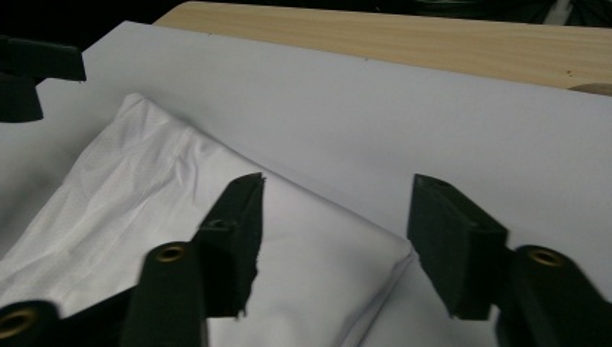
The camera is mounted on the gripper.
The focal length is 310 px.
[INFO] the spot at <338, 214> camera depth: 0.16 metres
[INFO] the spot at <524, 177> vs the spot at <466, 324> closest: The spot at <466, 324>
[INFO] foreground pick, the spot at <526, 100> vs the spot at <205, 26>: The spot at <526, 100>
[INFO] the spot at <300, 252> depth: 0.16 metres
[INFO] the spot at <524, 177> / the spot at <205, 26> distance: 0.42 metres
